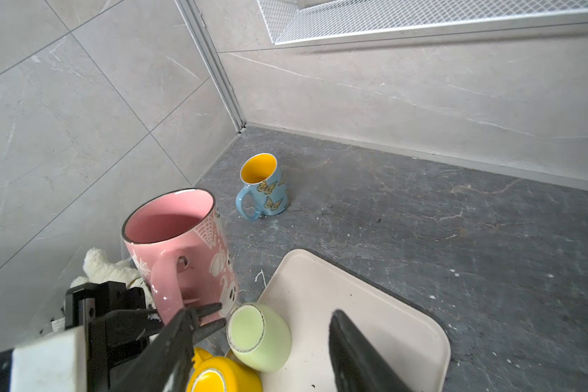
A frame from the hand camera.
Prompt: Who's farther from the camera here, the green mug near column 257, row 330 or the pink mug near column 203, row 278?
Response: It's the green mug.

Prompt: What width must the gripper clear to close on the blue mug near column 259, row 172?
Response: Around 9.0 cm, I'd say.

Prompt: When you look at this picture and think about how far things are from the camera, which would you say is nearer, the beige tray or the blue mug near column 259, row 172?
Response: The beige tray sits closer.

